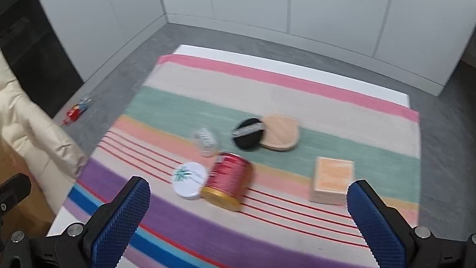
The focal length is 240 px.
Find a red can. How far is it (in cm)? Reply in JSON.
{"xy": [229, 177], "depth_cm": 28.5}
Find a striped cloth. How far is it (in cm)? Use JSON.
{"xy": [291, 264], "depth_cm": 25.3}
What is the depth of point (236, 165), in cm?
29.4
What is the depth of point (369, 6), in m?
0.874
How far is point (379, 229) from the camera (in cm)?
7.1
